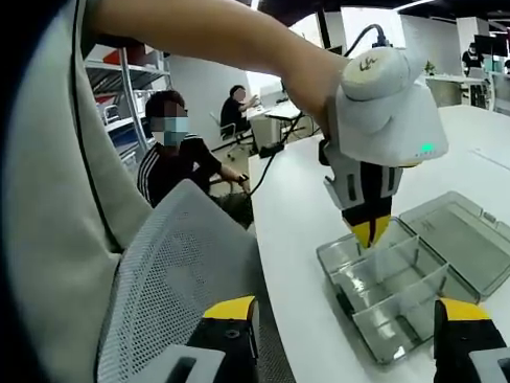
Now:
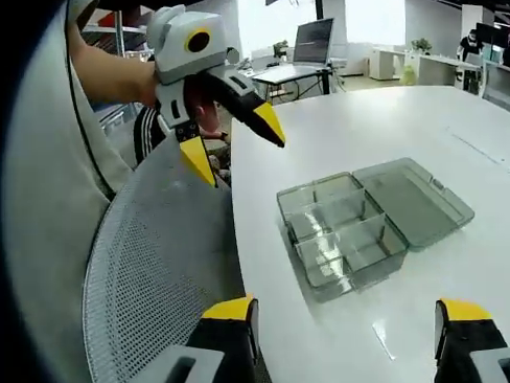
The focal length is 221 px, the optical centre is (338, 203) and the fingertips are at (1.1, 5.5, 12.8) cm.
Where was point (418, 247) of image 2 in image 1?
[485, 295]
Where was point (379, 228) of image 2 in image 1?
[440, 280]
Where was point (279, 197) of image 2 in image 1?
[320, 253]
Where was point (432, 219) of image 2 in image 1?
[491, 259]
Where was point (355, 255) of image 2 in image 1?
[418, 312]
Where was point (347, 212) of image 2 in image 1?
[399, 264]
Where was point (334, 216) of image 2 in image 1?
[384, 269]
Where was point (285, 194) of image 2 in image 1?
[326, 248]
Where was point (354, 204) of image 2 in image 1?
[406, 253]
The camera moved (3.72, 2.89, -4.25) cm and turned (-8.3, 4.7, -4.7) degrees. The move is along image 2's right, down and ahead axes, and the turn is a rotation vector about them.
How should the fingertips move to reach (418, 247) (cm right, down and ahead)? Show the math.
Same point in image 1: (485, 295)
Lens distortion: too large to triangulate
Depth by eye ≈ 23.7 cm
Right of the camera ≈ 9.1 cm
Down from the camera ≈ 5.0 cm
From the fingertips = (right, down, depth) - fingertips = (9.1, 5.0, 23.7) - (1.1, 5.5, 12.8) = (8.0, -0.5, 10.9) cm
Is that point where the fingertips would close? no
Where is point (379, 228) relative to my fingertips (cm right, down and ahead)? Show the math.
Same point in image 1: (440, 280)
Lens distortion: too large to triangulate
Depth by eye ≈ 27.5 cm
Right of the camera = (x - centre x) × depth / focal length = (379 - 338) × 27.5 / 221 = 5.1 cm
Down from the camera = (y - centre y) × depth / focal length = (228 - 203) × 27.5 / 221 = 3.1 cm
From the fingertips = (right, down, depth) - fingertips = (5.1, 3.1, 27.5) - (1.1, 5.5, 12.8) = (4.0, -2.4, 14.7) cm
Is that point where the fingertips would close? no
